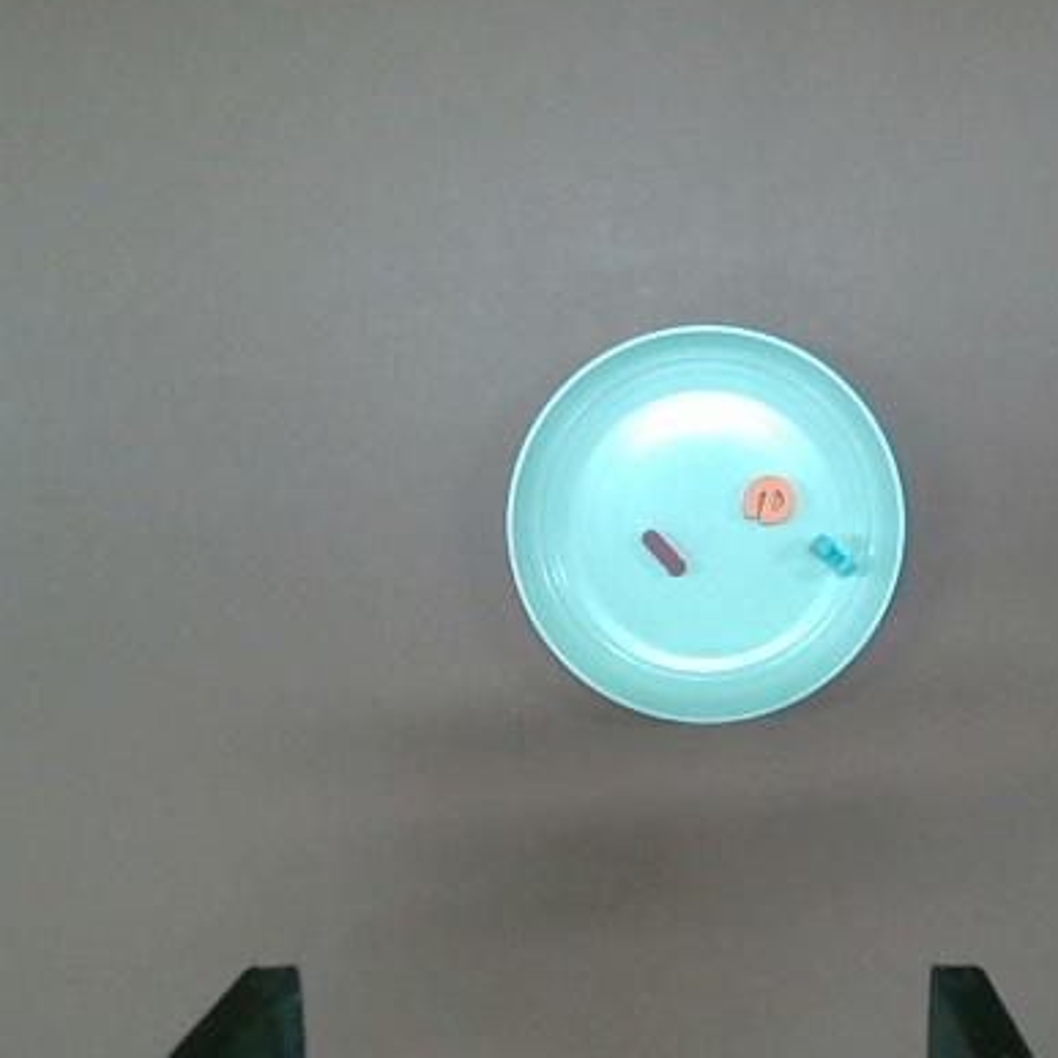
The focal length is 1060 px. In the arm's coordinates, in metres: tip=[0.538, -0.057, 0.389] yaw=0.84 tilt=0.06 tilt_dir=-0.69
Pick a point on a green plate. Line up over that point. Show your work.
Green plate: pixel (600, 646)
Where the gripper would land: (665, 599)
Offset right in the image ≈ -0.034 m
Offset up in the image ≈ -0.022 m
Image right, in the arm's axes = (cos(yaw), sin(yaw)) = (cos(0.84), sin(0.84)) = (0.667, 0.745)
Image up, in the arm's axes = (-sin(yaw), cos(yaw)) = (-0.745, 0.667)
Move = offset right · image right + offset up · image up = -0.034 · (0.667, 0.745) + (-0.022) · (-0.745, 0.667) = (-0.006, -0.040) m
New position = tip + move = (0.538, -0.057) + (-0.006, -0.040) = (0.532, -0.097) m
Length of the move = √((-0.006)² + (-0.040)²) = 0.040 m
Already lined up (within 0.02 m)? 0.040 ≥ 0.02, so no
